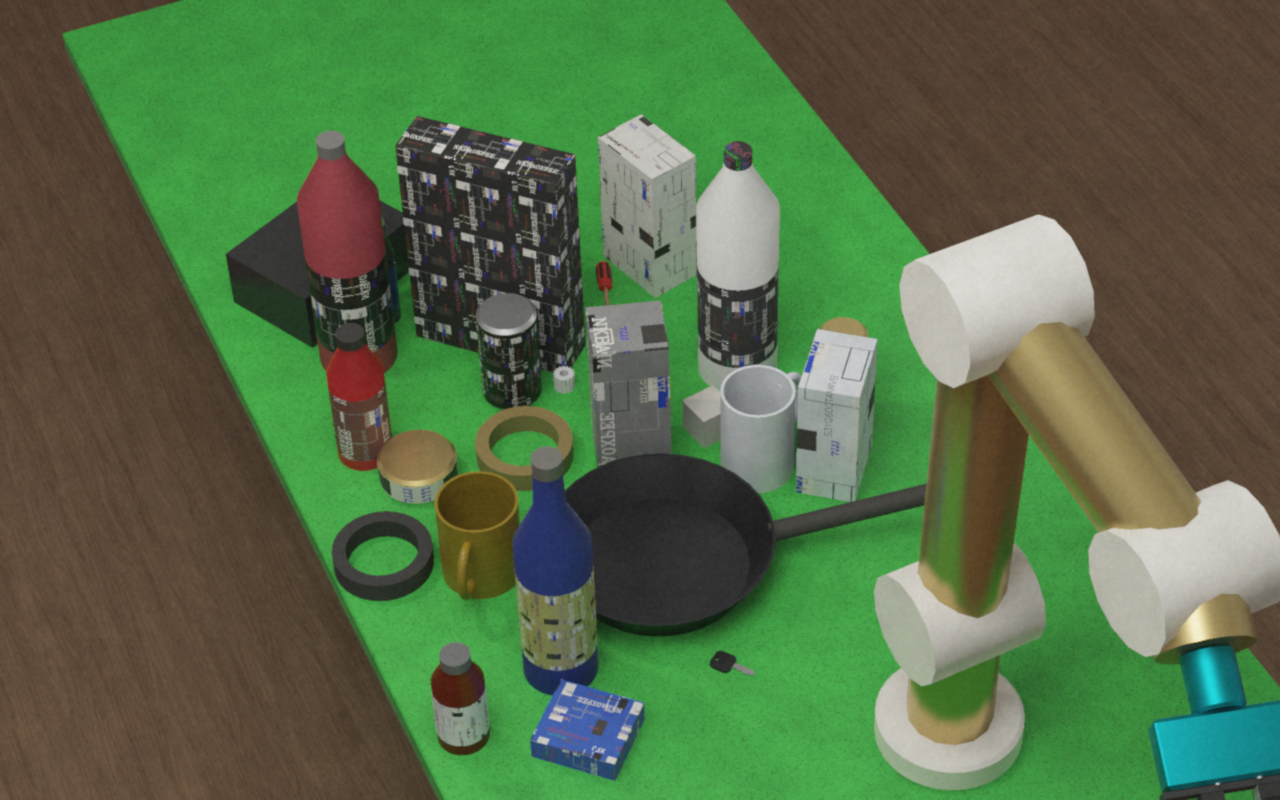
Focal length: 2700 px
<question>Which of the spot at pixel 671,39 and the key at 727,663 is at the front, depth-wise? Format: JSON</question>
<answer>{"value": "key at 727,663"}</answer>
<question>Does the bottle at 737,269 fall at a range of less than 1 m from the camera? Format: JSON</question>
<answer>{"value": false}</answer>
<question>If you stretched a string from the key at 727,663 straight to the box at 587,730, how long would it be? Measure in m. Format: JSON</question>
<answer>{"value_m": 0.17}</answer>
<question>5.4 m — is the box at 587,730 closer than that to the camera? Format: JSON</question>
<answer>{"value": true}</answer>
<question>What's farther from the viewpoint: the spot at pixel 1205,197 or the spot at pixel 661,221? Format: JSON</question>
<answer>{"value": "spot at pixel 1205,197"}</answer>
